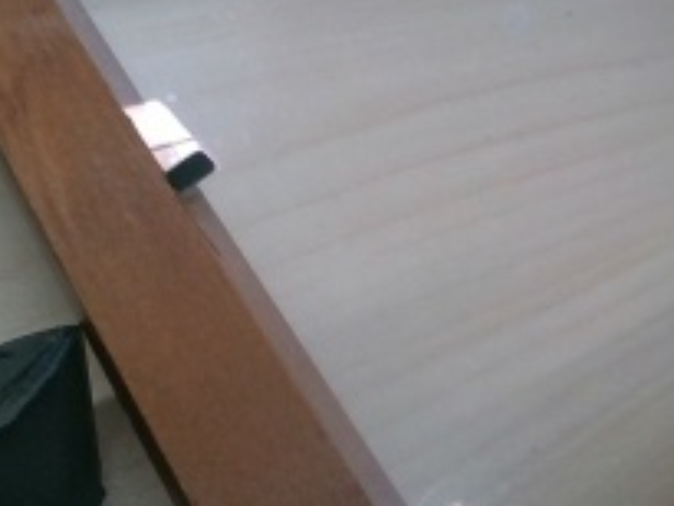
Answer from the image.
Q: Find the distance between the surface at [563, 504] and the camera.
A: 130 millimetres.
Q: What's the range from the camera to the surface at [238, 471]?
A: 72 millimetres.
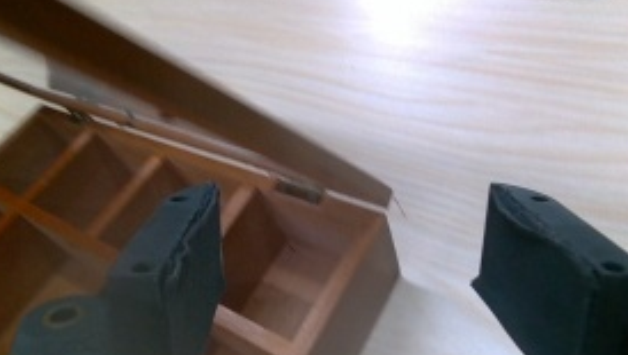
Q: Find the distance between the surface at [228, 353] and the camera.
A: 232 millimetres.
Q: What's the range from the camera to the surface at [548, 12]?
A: 332 millimetres.
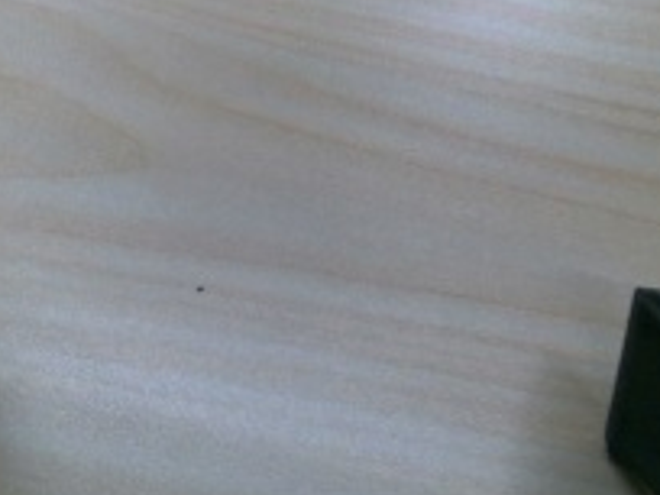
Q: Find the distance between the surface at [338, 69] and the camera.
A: 130 millimetres.
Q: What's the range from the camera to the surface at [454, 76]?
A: 133 millimetres.
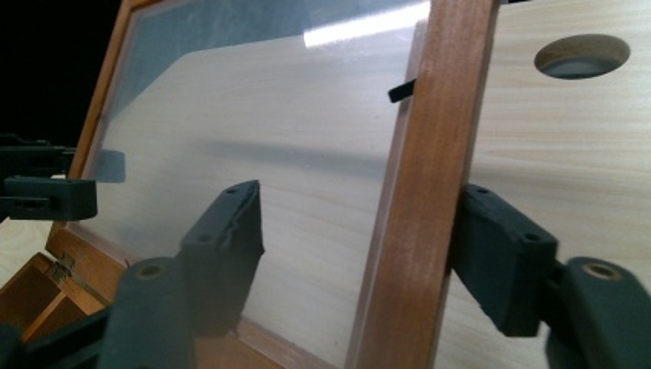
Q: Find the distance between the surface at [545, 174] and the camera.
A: 174 millimetres.
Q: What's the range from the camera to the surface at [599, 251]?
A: 142 millimetres.
